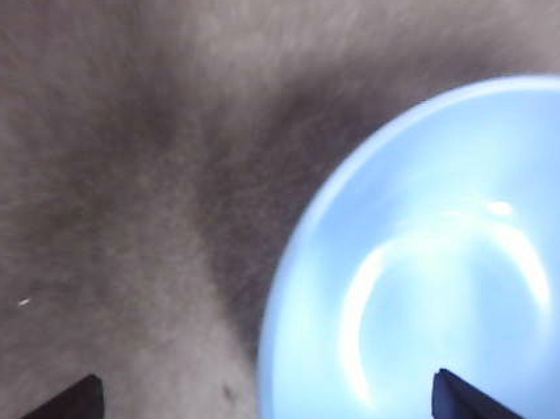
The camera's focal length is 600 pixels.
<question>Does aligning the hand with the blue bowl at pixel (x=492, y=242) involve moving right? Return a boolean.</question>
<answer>True</answer>
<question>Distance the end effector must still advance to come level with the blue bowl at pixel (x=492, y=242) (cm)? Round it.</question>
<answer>7</answer>
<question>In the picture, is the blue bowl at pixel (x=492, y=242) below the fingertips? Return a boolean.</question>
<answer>False</answer>
